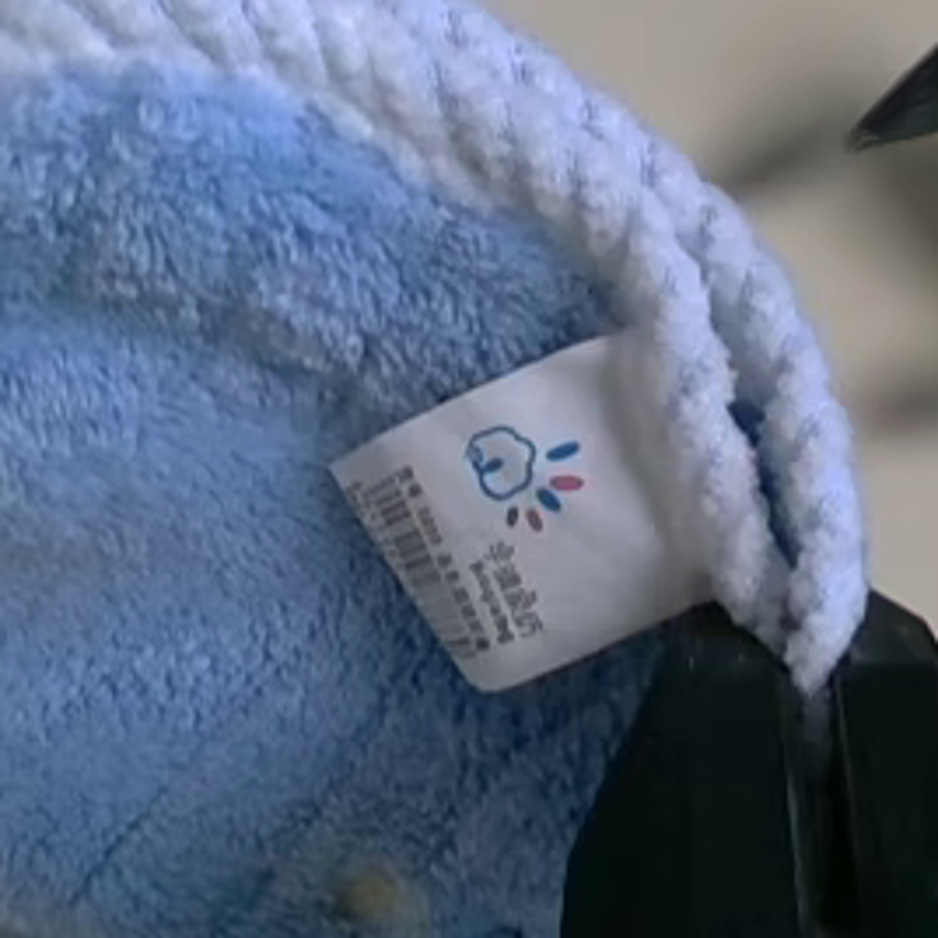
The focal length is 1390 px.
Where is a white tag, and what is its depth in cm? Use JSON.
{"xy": [509, 505], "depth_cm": 11.3}
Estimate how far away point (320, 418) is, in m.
0.117
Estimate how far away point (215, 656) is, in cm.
12.7
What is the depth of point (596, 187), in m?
0.108
